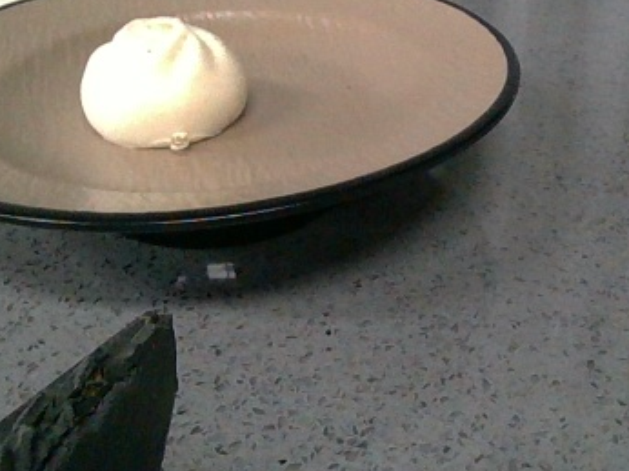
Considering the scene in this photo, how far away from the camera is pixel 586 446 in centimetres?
17.5

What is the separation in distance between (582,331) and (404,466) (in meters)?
0.071

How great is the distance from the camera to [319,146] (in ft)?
0.845

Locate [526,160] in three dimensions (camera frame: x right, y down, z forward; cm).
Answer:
(8.8, -3.1, 29.2)

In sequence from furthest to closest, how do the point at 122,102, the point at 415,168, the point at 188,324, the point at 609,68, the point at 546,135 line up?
the point at 609,68, the point at 546,135, the point at 122,102, the point at 188,324, the point at 415,168

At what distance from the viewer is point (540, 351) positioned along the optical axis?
0.664 ft

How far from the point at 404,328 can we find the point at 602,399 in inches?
2.28

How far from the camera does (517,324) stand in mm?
212

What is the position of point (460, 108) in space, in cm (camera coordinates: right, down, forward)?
(4.8, -4.2, 23.1)

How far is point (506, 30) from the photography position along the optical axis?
422 millimetres

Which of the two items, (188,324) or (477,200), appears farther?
(477,200)

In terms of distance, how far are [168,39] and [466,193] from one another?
121mm

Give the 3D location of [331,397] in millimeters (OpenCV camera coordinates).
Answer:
(5, 42, 193)

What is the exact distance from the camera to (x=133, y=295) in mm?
232

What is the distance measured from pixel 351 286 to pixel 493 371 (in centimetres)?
5.4

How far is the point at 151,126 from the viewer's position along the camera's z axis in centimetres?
25.0

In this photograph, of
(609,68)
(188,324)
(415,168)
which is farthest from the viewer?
(609,68)

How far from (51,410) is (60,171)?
0.584 ft

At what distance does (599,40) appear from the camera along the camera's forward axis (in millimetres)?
405

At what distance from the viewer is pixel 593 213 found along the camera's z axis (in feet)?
0.847

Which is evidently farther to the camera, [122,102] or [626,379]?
[122,102]

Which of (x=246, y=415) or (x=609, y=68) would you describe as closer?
(x=246, y=415)

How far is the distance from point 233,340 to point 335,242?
0.055 m
